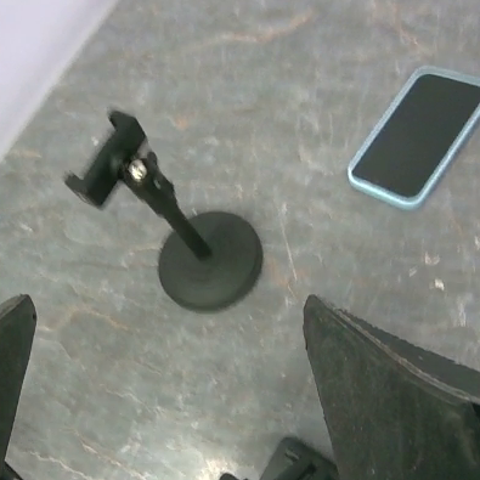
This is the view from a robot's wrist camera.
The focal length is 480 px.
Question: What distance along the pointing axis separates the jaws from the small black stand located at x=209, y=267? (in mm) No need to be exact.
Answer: 208 mm forward.

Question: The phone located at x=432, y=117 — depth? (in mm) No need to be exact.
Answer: It's 466 mm away.

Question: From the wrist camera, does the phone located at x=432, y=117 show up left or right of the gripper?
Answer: It's right for the phone located at x=432, y=117.

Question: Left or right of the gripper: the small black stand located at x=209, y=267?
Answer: The answer is right.

